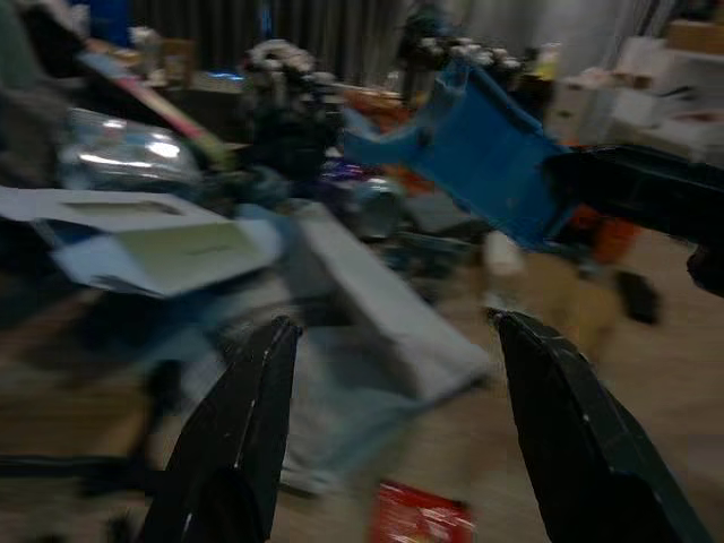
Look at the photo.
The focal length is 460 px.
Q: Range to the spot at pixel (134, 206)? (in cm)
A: 29.3
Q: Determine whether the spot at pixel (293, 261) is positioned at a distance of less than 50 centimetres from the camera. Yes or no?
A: Yes
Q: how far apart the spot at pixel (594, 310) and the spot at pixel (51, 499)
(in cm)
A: 38.4
